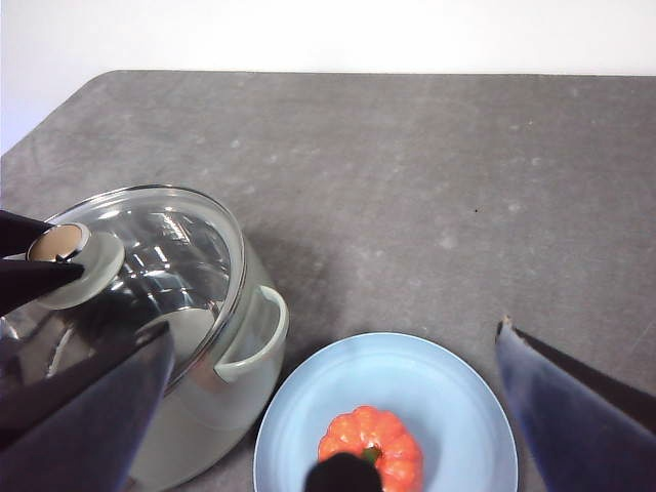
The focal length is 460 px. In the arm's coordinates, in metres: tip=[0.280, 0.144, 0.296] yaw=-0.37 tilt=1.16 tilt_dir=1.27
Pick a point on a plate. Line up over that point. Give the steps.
Plate: at (452, 410)
Going straight down, the gripper lands at: (369, 474)
Error right in the picture ≈ 0.060 m
Error up in the picture ≈ 0.099 m
Picture right, in the arm's axes = (cos(yaw), sin(yaw)) = (cos(-0.37), sin(-0.37)) = (0.932, -0.362)
Picture up, in the arm's axes = (-sin(yaw), cos(yaw)) = (0.362, 0.932)
Move = error right * picture right + error up * picture up = 0.060 * (0.932, -0.362) + 0.099 * (0.362, 0.932) = (0.092, 0.071) m
Target = tip + move = (0.280, 0.144) + (0.092, 0.071) = (0.372, 0.215) m
Distance to move = sqrt(0.092^2 + 0.071^2) = 0.116 m
Lined up to begin with (within 0.02 m)? 0.116 >= 0.02, so no
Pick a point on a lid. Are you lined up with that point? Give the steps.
Lid: at (164, 257)
Going straight down, the gripper lands at: (369, 474)
Error right in the picture ≈ -0.197 m
Error up in the picture ≈ 0.232 m
Picture right, in the arm's axes = (cos(yaw), sin(yaw)) = (cos(-0.37), sin(-0.37)) = (0.932, -0.362)
Picture up, in the arm's axes = (-sin(yaw), cos(yaw)) = (0.362, 0.932)
Move = error right * picture right + error up * picture up = -0.197 * (0.932, -0.362) + 0.232 * (0.362, 0.932) = (-0.100, 0.288) m
Target = tip + move = (0.280, 0.144) + (-0.100, 0.288) = (0.180, 0.432) m
Distance to move = sqrt((-0.100)^2 + 0.288^2) = 0.305 m
Lined up (within 0.02 m)? 0.305 >= 0.02, so no
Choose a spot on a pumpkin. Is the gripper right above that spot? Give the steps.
Pumpkin: at (371, 449)
Going straight down, the gripper lands at: (369, 474)
Error right in the picture ≈ -0.005 m
Error up in the picture ≈ 0.051 m
Picture right, in the arm's axes = (cos(yaw), sin(yaw)) = (cos(-0.37), sin(-0.37)) = (0.932, -0.362)
Picture up, in the arm's axes = (-sin(yaw), cos(yaw)) = (0.362, 0.932)
Move = error right * picture right + error up * picture up = -0.005 * (0.932, -0.362) + 0.051 * (0.362, 0.932) = (0.014, 0.049) m
Target = tip + move = (0.280, 0.144) + (0.014, 0.049) = (0.294, 0.193) m
Distance to move = sqrt(0.014^2 + 0.049^2) = 0.051 m
Lined up (within 0.02 m)? 0.051 >= 0.02, so no
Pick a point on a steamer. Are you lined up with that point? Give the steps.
Steamer: at (205, 390)
Going straight down, the gripper lands at: (369, 474)
Error right in the picture ≈ -0.114 m
Error up in the picture ≈ 0.077 m
Picture right, in the arm's axes = (cos(yaw), sin(yaw)) = (cos(-0.37), sin(-0.37)) = (0.932, -0.362)
Picture up, in the arm's axes = (-sin(yaw), cos(yaw)) = (0.362, 0.932)
Move = error right * picture right + error up * picture up = -0.114 * (0.932, -0.362) + 0.077 * (0.362, 0.932) = (-0.078, 0.113) m
Target = tip + move = (0.280, 0.144) + (-0.078, 0.113) = (0.202, 0.257) m
Distance to move = sqrt((-0.078)^2 + 0.113^2) = 0.137 m
Lined up (within 0.02 m)? 0.137 >= 0.02, so no
